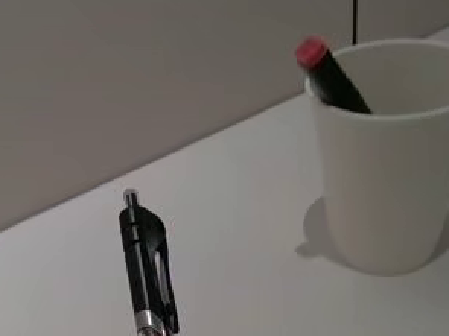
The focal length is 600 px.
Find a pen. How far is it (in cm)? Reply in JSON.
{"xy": [331, 84], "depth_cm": 28.6}
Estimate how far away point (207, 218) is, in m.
0.431
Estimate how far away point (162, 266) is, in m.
0.203
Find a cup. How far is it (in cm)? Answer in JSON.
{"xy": [391, 160], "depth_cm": 29.7}
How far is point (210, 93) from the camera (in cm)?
49.8
